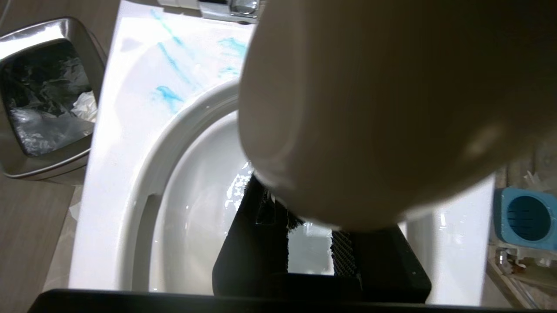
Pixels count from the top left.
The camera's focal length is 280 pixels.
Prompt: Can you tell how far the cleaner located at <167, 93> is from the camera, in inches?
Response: 10.7 in

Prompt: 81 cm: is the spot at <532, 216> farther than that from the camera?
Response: no

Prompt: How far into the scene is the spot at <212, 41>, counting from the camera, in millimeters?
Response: 284 mm

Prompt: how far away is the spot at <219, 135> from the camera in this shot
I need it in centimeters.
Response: 34.3 cm

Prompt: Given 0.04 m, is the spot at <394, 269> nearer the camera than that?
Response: no

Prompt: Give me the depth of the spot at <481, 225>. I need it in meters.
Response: 0.258 m

